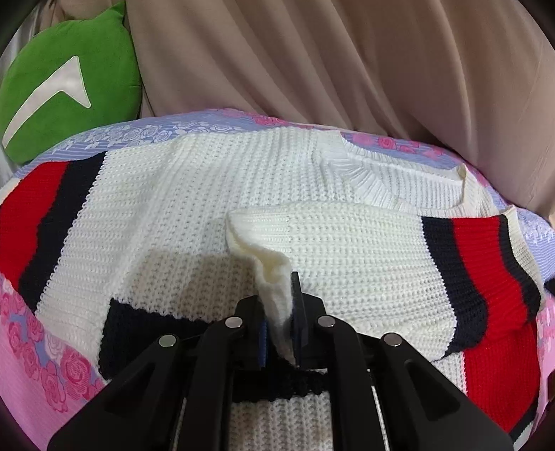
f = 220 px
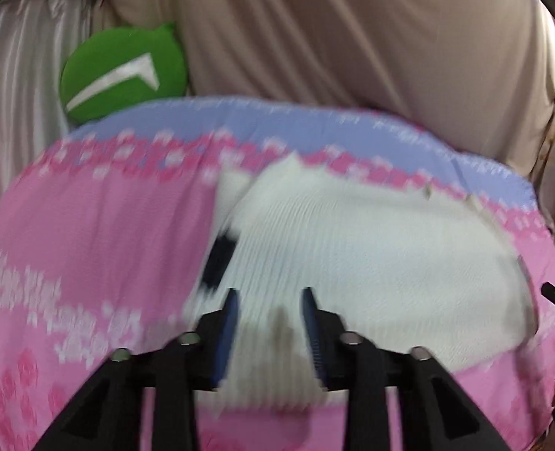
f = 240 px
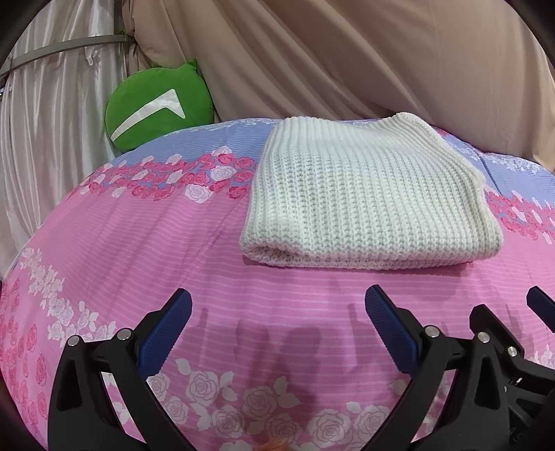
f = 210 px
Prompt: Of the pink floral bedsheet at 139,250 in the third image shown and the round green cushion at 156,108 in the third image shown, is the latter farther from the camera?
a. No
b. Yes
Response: b

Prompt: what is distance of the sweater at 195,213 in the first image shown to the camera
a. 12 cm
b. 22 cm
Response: a

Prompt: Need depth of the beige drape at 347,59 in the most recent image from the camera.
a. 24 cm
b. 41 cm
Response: b

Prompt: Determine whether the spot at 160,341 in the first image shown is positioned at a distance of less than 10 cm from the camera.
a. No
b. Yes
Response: b

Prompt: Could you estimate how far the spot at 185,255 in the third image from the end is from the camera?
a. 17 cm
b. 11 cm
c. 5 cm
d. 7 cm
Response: b

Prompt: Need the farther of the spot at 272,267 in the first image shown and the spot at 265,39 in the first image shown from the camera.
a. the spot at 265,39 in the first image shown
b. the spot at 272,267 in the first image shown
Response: a

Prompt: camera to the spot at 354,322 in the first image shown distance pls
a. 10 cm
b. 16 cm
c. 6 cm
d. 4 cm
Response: a

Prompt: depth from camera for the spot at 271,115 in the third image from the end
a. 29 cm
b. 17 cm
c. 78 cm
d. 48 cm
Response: a

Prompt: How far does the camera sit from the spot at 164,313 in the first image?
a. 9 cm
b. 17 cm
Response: a

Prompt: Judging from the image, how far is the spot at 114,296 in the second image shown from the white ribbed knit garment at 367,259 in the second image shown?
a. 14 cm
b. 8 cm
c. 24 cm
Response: c

